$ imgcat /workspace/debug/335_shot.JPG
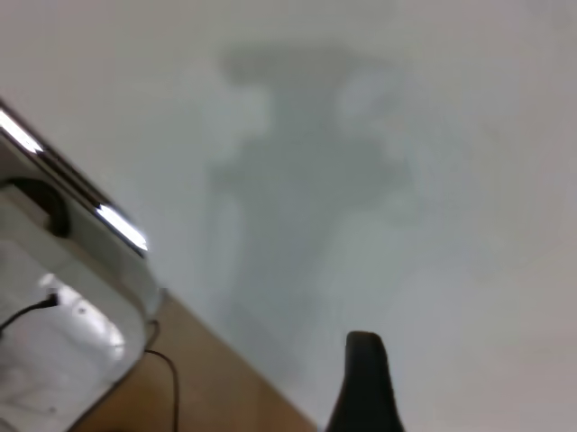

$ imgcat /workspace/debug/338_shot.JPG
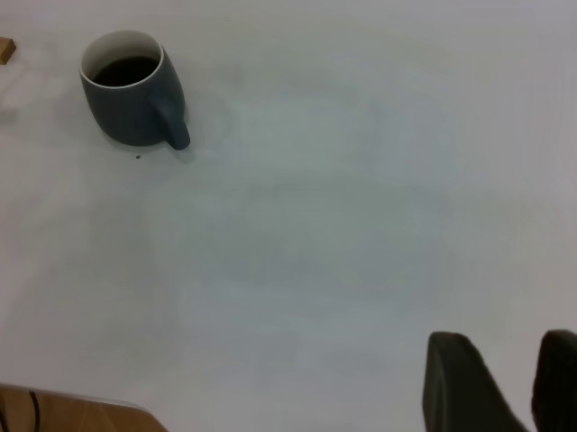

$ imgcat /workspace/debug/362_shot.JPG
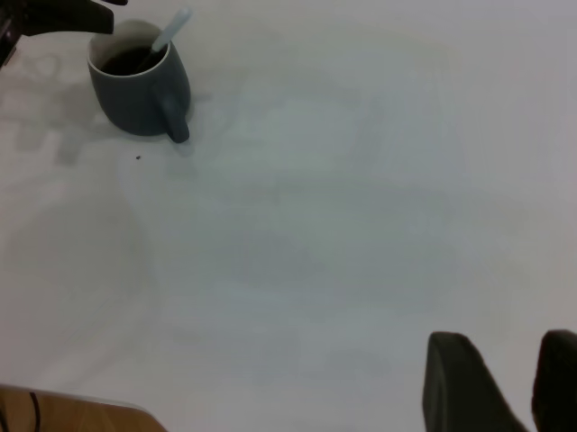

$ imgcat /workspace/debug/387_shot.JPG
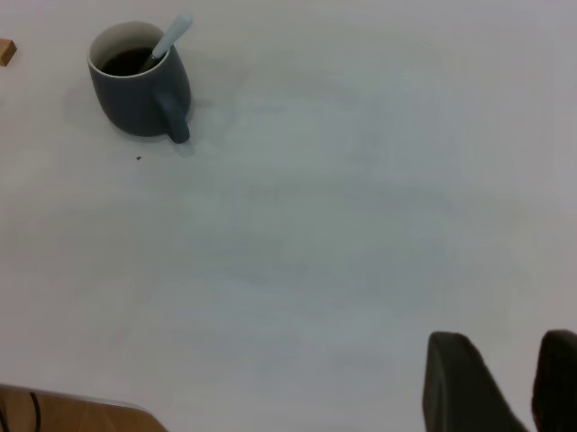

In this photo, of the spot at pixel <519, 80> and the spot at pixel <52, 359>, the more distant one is the spot at pixel <519, 80>.
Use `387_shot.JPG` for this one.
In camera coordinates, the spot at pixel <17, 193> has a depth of 55.3 cm.
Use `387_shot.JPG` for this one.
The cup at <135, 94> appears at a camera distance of 52.6 cm.
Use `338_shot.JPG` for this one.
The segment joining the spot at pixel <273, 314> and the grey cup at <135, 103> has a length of 24.3 cm.
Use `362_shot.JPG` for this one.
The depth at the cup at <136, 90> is 52.3 cm.
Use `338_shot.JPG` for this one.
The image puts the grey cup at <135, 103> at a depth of 53.5 cm.
